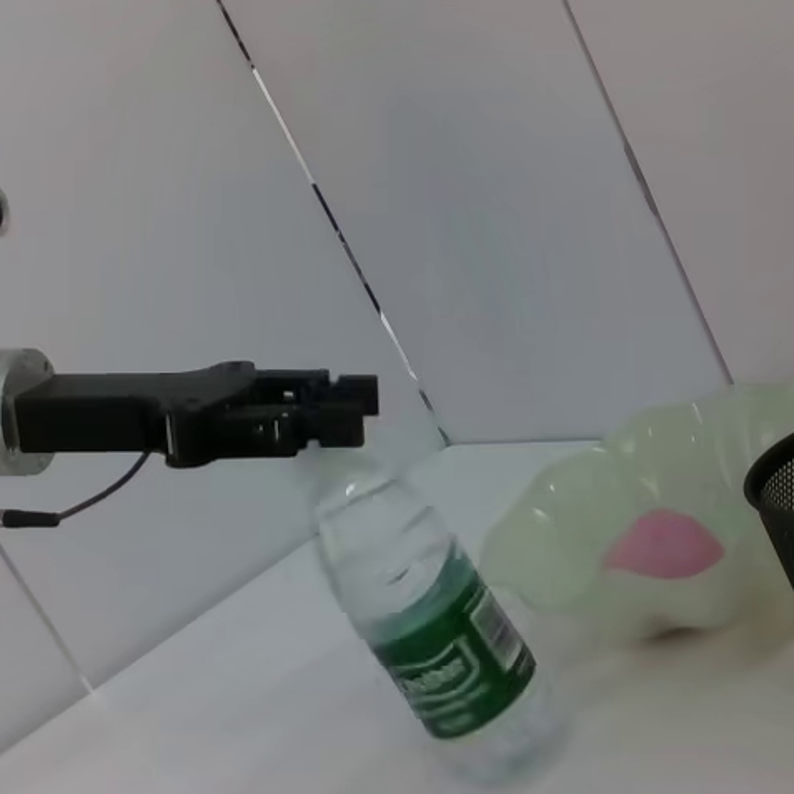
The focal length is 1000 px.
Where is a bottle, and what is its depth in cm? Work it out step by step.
Pixel: (413, 595)
Edges: (370, 645), (476, 574)
Size in pixels = √((476 - 370)² + (645 - 574)²) = 128 px
Physical size ≈ 5.6 cm
Distance = focal length · physical size / size in pixels = 1000 · 5.6 / 128 = 43.8 cm
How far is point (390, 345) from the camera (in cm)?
100.2
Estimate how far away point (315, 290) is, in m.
0.965
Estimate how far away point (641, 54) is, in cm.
58.8
